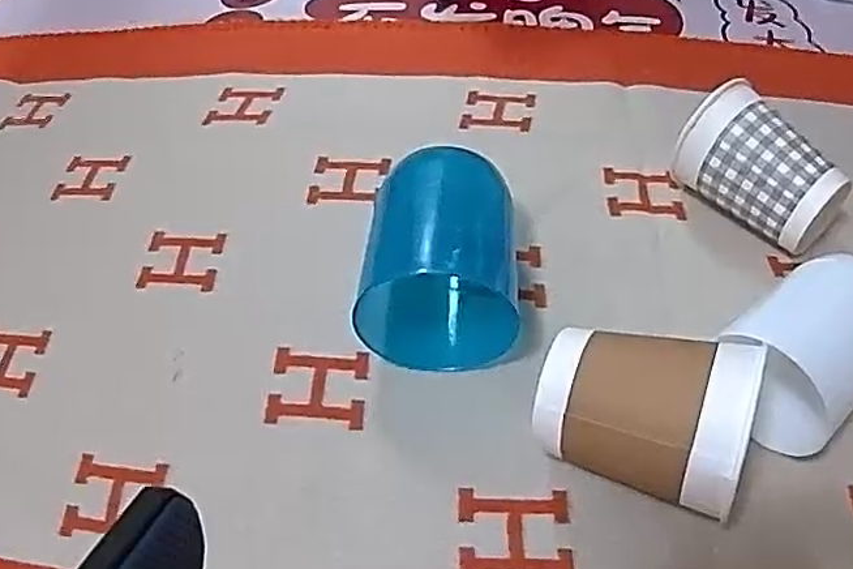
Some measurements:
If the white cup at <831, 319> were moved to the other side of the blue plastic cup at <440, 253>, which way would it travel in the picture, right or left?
Left
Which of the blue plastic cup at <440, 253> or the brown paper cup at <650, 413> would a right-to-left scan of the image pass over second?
The blue plastic cup
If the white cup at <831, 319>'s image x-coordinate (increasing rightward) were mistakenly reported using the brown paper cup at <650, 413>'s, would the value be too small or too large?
Too small
